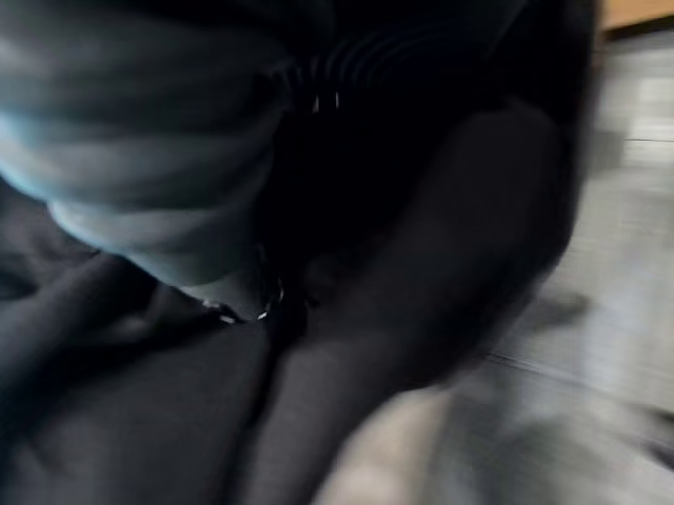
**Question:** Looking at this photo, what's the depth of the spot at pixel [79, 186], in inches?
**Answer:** Roughly 3.0 in from the viewpoint.

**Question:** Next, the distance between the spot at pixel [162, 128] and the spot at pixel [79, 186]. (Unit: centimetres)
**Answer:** My estimate is 2.7 cm.

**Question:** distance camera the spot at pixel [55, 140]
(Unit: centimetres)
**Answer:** The depth is 6.6 cm.

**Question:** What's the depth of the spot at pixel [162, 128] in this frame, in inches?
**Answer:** About 2.8 in from the camera.

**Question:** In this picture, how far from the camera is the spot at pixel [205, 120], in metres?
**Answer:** It's about 0.082 m away.

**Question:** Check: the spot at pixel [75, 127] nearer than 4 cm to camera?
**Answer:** no

